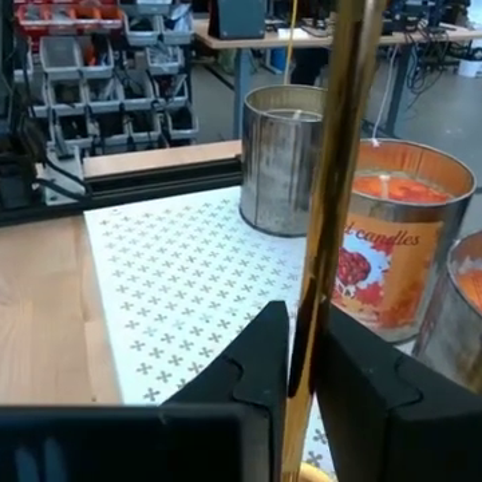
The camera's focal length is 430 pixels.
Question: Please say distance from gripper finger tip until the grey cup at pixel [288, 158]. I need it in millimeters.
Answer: About 187 millimeters straight-line.

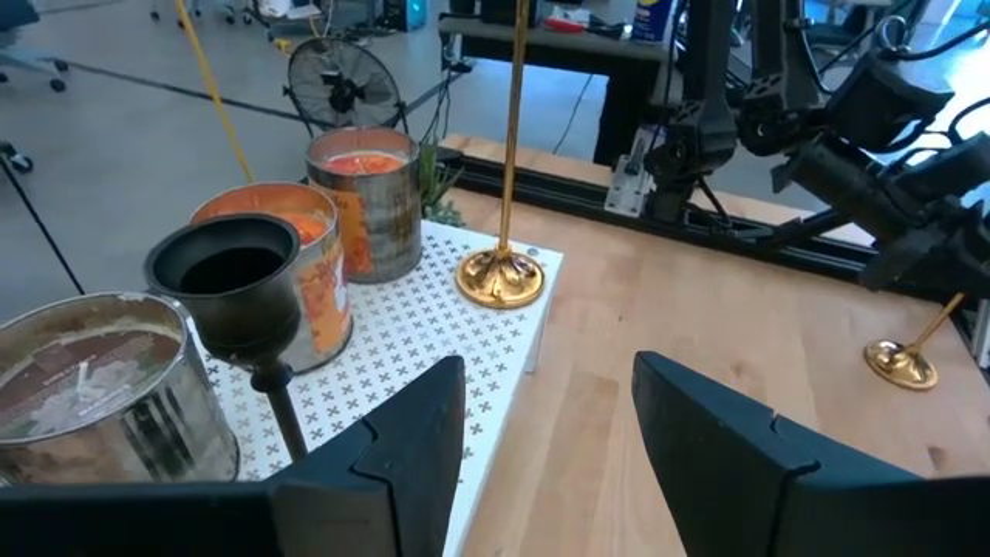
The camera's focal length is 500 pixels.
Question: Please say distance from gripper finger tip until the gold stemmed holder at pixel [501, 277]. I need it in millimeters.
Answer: About 248 millimeters straight-line.

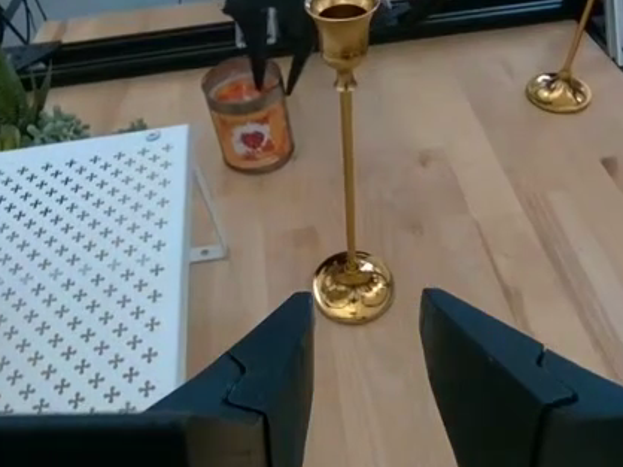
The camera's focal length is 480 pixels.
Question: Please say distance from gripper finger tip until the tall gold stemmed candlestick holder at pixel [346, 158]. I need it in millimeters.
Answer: About 176 millimeters straight-line.

